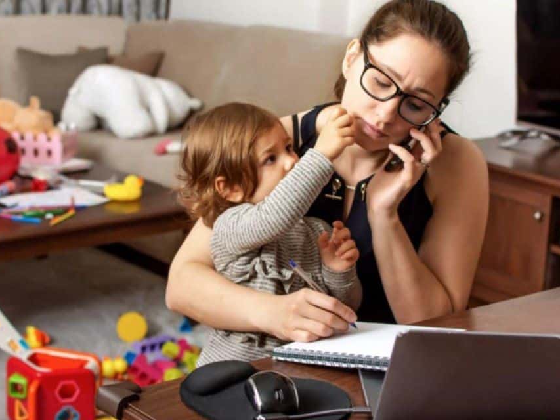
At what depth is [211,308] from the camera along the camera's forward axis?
1508 mm

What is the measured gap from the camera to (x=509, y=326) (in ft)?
4.42

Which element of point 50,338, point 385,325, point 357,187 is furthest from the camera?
point 50,338

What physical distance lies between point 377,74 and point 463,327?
0.40 metres

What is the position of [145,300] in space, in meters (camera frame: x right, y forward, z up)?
(-0.46, 3.45, -0.31)

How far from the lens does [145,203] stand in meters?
3.09

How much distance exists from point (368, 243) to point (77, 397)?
1083 mm

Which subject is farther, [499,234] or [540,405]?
[499,234]

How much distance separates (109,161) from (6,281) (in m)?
0.67

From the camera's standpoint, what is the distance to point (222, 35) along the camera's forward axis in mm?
4422

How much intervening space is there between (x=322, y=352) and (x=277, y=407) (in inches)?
6.7

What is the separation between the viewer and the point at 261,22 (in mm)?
4709

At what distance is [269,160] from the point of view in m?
1.60

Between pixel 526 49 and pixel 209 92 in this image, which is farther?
pixel 209 92

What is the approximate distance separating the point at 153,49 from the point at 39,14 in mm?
677

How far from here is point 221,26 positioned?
4.49 m

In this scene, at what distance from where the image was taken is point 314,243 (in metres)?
1.60

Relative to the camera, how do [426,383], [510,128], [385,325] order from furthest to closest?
[510,128] > [385,325] > [426,383]

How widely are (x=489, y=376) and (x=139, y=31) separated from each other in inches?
156

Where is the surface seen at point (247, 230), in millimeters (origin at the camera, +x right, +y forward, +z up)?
(-47, 1453, -30)

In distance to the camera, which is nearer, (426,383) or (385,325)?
(426,383)

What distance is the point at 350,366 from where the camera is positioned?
3.97 feet

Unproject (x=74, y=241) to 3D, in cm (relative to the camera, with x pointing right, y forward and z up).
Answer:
(-59, 290, -9)
